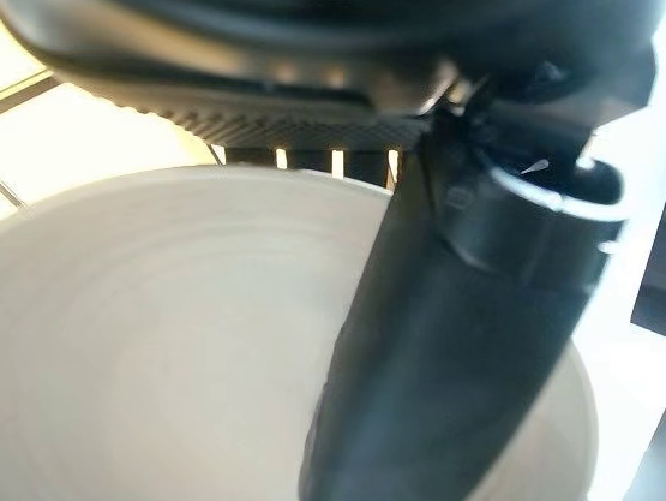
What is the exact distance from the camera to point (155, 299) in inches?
4.88

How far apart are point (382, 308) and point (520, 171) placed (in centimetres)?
3.7

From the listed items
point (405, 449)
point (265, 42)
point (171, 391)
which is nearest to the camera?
point (265, 42)

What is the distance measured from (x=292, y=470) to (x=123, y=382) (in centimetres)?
7.1

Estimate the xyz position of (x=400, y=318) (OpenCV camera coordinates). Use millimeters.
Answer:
(13, 14, 72)

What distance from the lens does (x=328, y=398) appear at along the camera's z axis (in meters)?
0.11

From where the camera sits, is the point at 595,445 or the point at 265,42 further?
the point at 595,445

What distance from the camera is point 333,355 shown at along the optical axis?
0.350 feet

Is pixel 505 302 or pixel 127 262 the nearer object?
pixel 505 302

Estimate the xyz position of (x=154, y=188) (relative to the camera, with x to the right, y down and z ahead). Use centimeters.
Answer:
(-4.4, -1.5, 9.5)

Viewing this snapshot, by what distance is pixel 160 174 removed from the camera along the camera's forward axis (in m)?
0.09

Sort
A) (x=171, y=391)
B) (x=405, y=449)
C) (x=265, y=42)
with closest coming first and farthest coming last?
(x=265, y=42)
(x=405, y=449)
(x=171, y=391)

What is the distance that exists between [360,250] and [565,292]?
47mm

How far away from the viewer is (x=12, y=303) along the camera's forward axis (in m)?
0.12

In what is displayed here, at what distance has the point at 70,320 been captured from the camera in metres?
0.12

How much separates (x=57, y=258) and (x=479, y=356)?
0.391ft

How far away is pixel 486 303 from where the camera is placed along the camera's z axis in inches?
2.49

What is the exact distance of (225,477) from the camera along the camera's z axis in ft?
0.51

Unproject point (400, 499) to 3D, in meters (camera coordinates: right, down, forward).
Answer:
(0.019, 0.070, 0.101)

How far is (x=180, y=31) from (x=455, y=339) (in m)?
0.07

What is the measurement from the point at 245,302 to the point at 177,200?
39mm

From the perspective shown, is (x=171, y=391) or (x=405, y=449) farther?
(x=171, y=391)

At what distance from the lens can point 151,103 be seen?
6.4 centimetres
